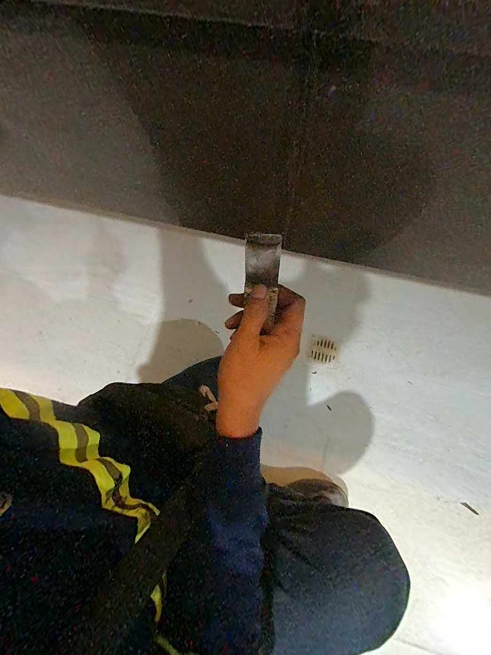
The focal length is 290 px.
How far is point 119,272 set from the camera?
0.95 meters

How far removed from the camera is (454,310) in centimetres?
87.7

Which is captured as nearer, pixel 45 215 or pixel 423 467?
pixel 423 467

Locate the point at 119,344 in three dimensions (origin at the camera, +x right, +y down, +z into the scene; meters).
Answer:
(-0.382, 0.052, 0.886)

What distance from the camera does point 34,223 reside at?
100.2 centimetres

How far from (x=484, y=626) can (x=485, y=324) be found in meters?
0.70

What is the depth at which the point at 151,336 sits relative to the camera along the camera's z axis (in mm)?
893

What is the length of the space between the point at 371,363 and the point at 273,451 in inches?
14.21

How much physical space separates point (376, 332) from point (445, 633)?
66.9 cm

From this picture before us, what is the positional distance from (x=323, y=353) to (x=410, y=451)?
32.5cm

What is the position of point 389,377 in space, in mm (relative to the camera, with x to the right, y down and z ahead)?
(394, 136, 800)

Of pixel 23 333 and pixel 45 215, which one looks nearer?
pixel 23 333

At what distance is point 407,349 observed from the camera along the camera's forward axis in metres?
0.83

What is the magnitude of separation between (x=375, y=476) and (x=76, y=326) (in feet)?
3.10

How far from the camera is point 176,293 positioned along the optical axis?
3.045 feet

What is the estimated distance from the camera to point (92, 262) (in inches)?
37.65

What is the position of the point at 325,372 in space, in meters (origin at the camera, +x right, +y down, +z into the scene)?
(0.225, 0.128, 0.823)

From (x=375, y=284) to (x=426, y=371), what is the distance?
0.29m

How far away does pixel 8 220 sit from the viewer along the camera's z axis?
1.01m

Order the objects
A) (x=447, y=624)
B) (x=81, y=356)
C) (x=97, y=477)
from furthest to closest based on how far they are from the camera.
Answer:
1. (x=81, y=356)
2. (x=447, y=624)
3. (x=97, y=477)

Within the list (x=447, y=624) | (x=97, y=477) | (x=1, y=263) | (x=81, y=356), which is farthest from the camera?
(x=1, y=263)

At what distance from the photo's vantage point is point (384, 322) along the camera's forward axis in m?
0.86

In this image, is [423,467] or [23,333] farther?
[23,333]
